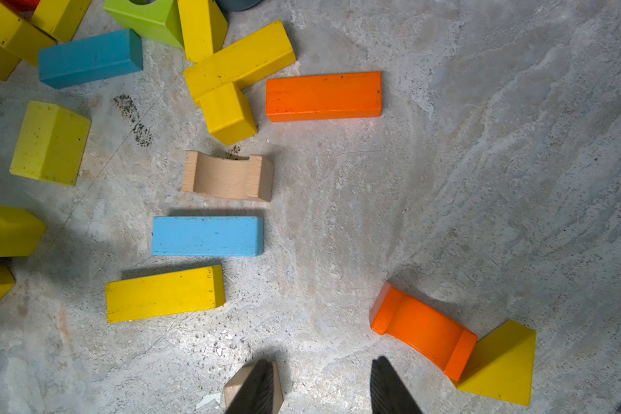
The vertical direction in the picture that takes the blue block at pixel (184, 236) to the orange arch block at pixel (402, 317) is down.
The blue block at pixel (184, 236) sits, compared with the orange arch block at pixel (402, 317), to the left in the photo.
